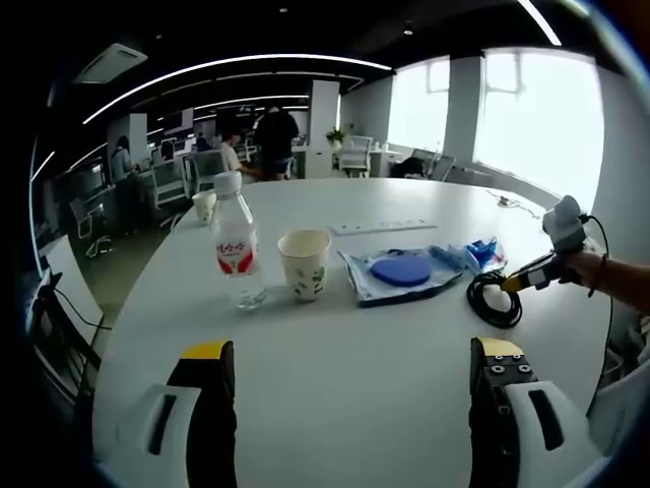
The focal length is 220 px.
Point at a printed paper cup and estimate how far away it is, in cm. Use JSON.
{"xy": [305, 262], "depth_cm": 25.2}
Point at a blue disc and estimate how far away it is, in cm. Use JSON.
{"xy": [399, 270], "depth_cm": 34.5}
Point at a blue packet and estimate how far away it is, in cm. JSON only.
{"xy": [479, 252], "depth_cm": 38.9}
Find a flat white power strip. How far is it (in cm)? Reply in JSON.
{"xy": [384, 227], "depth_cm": 52.6}
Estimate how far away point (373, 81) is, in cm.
402.8
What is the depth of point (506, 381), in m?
0.06
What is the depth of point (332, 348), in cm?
22.8
